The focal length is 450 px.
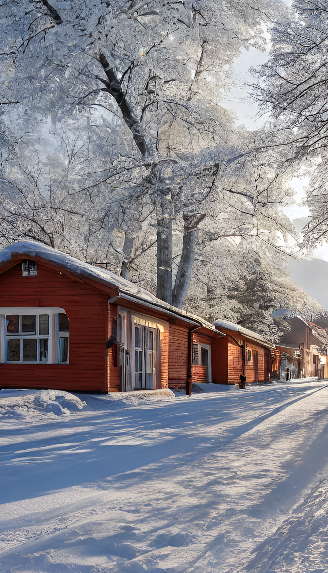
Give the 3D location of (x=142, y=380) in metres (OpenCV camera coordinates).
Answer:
(-0.80, 3.42, 16.27)

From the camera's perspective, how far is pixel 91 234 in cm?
2274

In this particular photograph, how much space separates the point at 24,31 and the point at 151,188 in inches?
249

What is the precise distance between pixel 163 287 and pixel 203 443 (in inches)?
595

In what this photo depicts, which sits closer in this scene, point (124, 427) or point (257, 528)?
point (257, 528)

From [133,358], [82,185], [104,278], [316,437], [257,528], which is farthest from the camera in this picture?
[82,185]

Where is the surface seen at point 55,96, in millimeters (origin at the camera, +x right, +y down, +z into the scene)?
(-4159, -7294, 17371)

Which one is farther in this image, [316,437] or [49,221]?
[49,221]

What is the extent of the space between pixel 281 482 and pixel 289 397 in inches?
505

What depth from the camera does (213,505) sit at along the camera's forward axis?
4032 mm

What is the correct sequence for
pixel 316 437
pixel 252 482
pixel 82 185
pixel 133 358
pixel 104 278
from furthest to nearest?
pixel 82 185 > pixel 133 358 > pixel 104 278 > pixel 316 437 > pixel 252 482

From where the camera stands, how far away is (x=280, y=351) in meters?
41.8

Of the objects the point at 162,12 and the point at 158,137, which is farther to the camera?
the point at 158,137

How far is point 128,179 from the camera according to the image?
57.8 feet

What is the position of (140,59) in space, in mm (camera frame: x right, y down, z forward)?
(-774, -7509, 14965)

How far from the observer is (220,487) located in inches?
181

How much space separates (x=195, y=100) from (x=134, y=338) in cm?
1010

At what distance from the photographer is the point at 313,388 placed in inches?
1000

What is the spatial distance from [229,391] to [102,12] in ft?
54.5

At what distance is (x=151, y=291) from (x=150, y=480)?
25242 mm

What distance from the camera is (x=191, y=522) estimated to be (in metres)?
3.61

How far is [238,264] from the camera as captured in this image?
28.8 m

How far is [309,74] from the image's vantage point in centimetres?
1266
